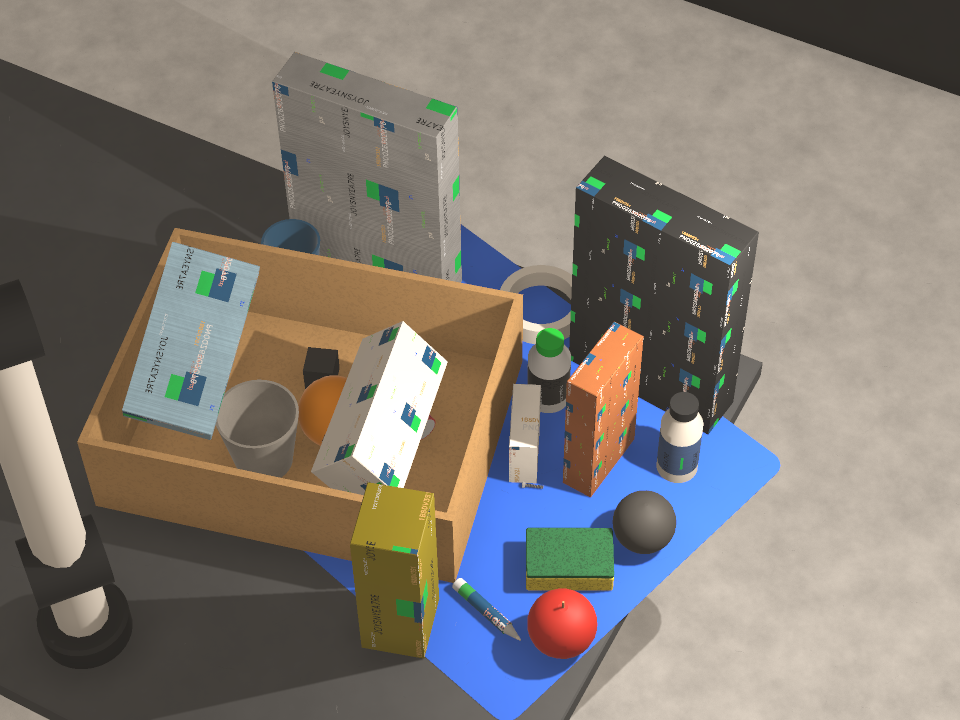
(1) how about the box @ (524, 433), is it farther than 3.8 feet from the camera
Solution: Yep
(2) Judging from the image, how far is the box @ (524, 433) from the ball @ (644, 522)? (Unit: feet)
Solution: 0.5 feet
(3) How far does the point at (430, 451) sit from the point at (937, 392)? (Unit: feet)
Solution: 3.7 feet
(4) Depth-wise, the point at (937, 392) or the ball @ (644, 522): which comes first?
Solution: The ball @ (644, 522)
(5) The point at (660, 600) is how far from the camera? (Unit: feet)
Solution: 9.4 feet
